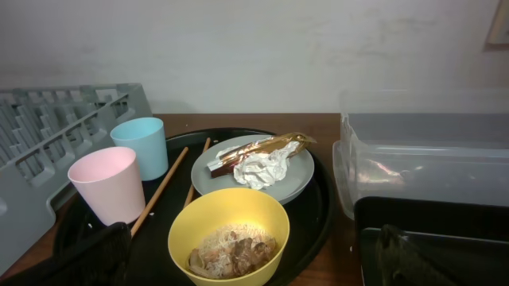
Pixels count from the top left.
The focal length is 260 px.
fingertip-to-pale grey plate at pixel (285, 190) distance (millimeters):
281
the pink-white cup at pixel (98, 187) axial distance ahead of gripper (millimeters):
168
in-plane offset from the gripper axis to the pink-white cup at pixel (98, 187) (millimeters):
left 174, then down 94
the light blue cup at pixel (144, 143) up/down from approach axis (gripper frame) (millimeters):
down 87
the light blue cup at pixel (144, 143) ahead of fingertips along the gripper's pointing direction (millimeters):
270
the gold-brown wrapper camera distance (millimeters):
395
